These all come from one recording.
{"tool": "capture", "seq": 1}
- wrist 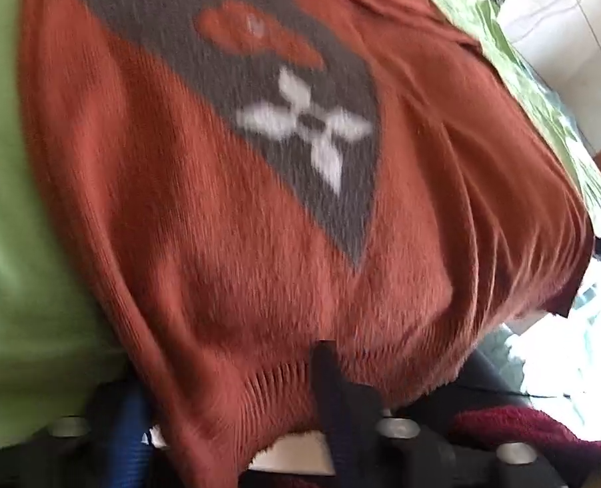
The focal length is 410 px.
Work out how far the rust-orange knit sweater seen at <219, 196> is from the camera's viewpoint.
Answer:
About 0.123 m from the camera.
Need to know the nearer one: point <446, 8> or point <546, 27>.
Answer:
Point <446, 8> is closest.
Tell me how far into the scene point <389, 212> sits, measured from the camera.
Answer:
0.170 m.
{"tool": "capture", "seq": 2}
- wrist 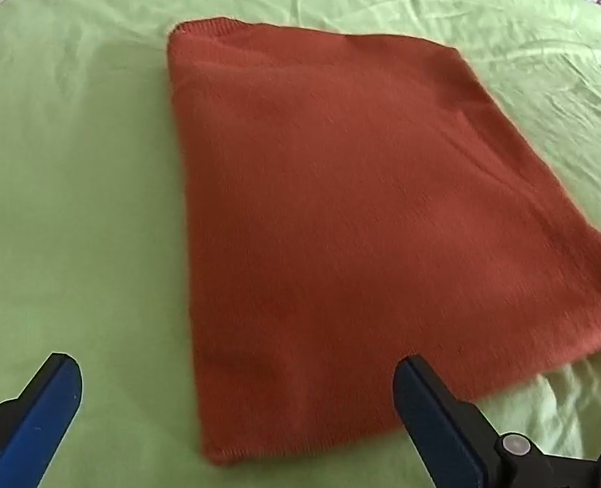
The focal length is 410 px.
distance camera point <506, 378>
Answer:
Estimated at 0.161 m.
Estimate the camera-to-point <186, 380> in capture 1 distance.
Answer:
Approximately 0.105 m.
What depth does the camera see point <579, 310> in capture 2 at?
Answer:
0.183 m from the camera.
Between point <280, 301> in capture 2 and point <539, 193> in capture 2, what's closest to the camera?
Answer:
It looks like point <280, 301> in capture 2 is nearer.
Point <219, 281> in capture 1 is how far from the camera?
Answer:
Looks like 0.115 m.
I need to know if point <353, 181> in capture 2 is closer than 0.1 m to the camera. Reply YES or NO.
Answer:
NO
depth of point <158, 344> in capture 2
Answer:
Somewhere near 0.176 m.
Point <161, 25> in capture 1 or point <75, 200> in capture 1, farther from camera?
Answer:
Point <161, 25> in capture 1 lies farther out.
